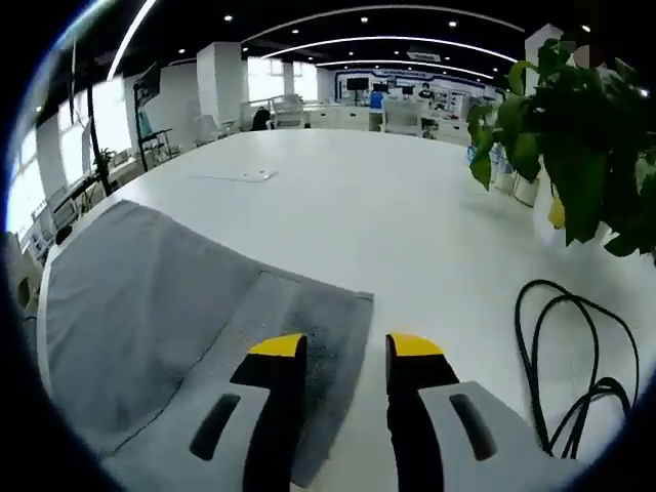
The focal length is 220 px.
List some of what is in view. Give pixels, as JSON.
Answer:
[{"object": "towel", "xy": [154, 308]}, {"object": "potted plant", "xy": [584, 133]}]

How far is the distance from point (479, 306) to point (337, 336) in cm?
12.3

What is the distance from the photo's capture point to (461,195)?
32.4 cm

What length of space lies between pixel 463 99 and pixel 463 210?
10.592ft

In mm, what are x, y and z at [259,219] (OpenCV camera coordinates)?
(-101, -26, 268)

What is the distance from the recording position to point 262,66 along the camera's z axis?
13.108 feet

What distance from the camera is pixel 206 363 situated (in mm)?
116

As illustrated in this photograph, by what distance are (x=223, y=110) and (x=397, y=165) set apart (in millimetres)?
4412

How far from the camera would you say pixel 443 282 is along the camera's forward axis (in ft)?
0.585

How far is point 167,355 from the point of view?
112 mm

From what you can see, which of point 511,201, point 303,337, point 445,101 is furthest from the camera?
point 445,101

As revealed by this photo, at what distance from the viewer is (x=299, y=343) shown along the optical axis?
0.320 feet

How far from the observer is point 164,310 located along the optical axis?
0.481 feet

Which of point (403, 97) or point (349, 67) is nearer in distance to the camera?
point (403, 97)

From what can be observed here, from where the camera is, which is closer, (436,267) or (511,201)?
(436,267)

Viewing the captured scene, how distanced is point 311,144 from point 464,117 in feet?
9.635

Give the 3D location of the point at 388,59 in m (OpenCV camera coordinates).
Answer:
(1.463, -5.165, 4.494)

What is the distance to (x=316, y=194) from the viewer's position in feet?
1.053
